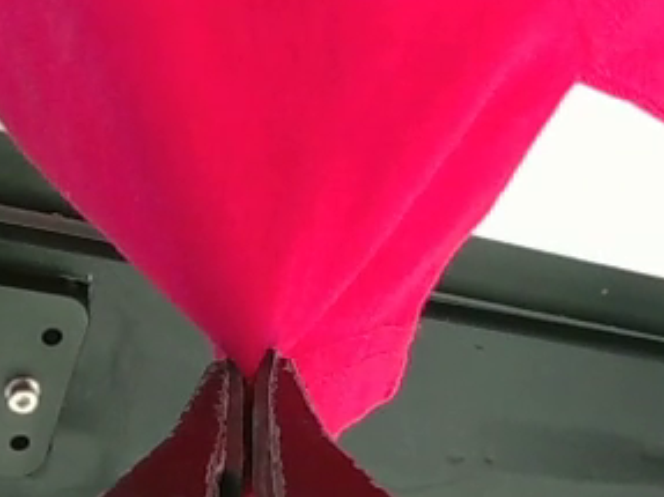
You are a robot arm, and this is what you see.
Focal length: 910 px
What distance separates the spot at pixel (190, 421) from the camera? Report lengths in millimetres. 112 mm
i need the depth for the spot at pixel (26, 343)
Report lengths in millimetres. 261 mm
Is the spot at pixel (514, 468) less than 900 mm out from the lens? yes
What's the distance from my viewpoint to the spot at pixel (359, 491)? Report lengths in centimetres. 9.1 cm
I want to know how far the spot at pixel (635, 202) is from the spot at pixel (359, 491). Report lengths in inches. 10.5 in
